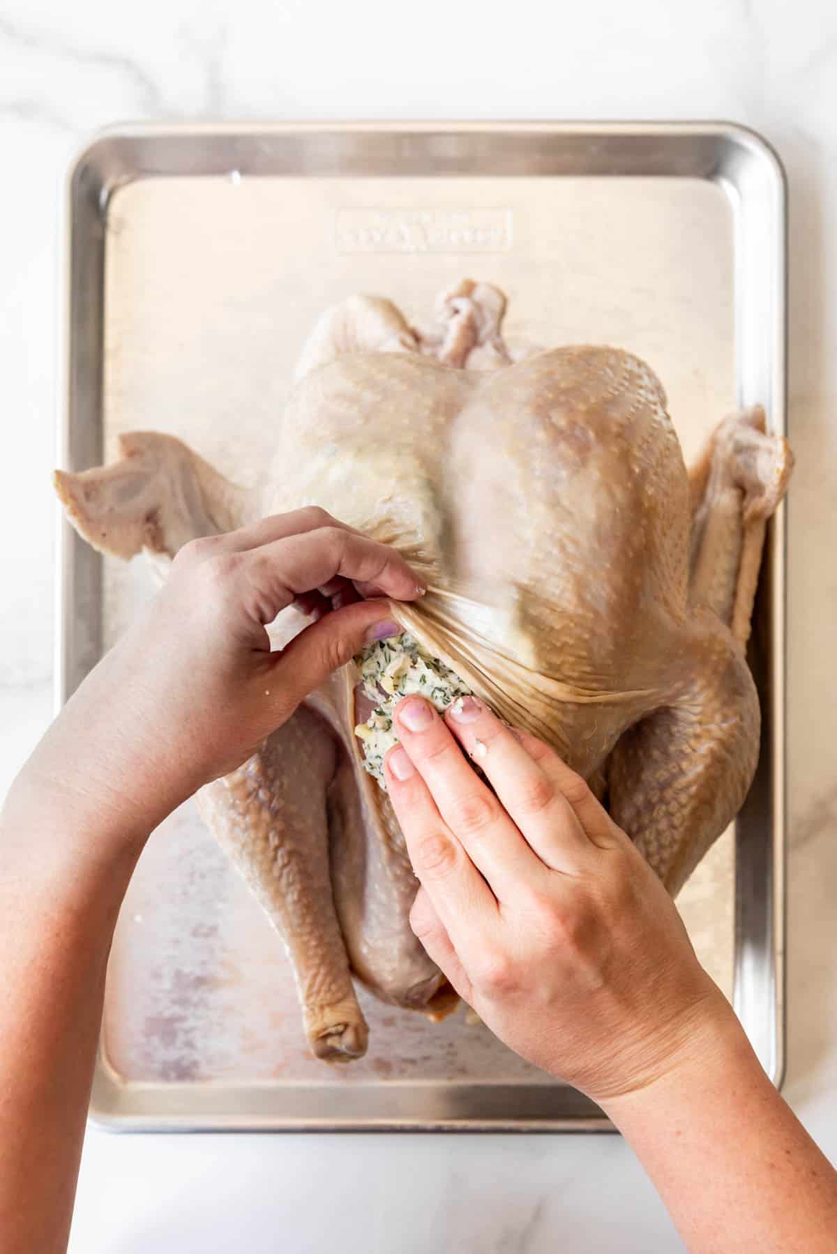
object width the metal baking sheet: 33.8 cm
